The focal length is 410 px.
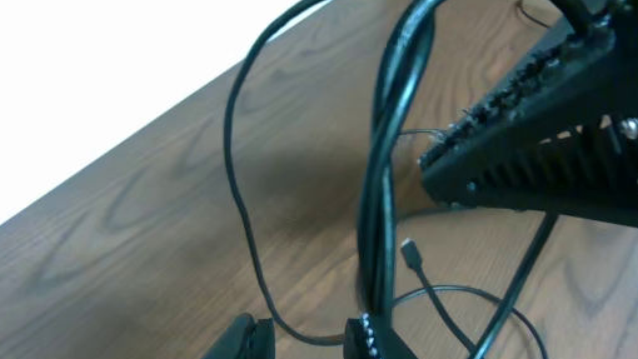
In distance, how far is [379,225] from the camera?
0.10 meters

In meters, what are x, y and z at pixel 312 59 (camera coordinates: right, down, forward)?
(-0.012, -0.197, 0.675)

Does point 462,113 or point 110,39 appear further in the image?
point 462,113

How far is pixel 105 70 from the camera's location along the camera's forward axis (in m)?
0.48

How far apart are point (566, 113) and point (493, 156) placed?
0.96 inches

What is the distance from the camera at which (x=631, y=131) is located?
100 mm

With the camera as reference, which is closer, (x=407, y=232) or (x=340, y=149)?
(x=407, y=232)

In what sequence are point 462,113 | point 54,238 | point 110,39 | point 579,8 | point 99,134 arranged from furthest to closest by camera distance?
1. point 462,113
2. point 99,134
3. point 110,39
4. point 54,238
5. point 579,8

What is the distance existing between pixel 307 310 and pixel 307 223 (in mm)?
104

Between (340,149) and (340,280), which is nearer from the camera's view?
(340,280)

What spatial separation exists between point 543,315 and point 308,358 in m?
0.23

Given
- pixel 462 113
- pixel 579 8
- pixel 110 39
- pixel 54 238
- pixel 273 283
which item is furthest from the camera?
pixel 462 113

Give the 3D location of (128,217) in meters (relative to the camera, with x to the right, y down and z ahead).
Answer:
(-0.220, 0.043, 0.460)

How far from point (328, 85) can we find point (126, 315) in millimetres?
418

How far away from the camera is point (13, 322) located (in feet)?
1.23

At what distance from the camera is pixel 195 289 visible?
1.323ft

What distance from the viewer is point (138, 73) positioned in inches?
20.62

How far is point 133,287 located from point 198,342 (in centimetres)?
9.4

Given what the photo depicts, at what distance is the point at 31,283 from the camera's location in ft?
1.32

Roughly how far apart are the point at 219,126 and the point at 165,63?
11.2 centimetres

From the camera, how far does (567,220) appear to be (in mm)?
468

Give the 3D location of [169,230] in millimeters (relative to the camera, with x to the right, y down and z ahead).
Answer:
(-167, 57, 448)

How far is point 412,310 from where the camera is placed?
39.4cm
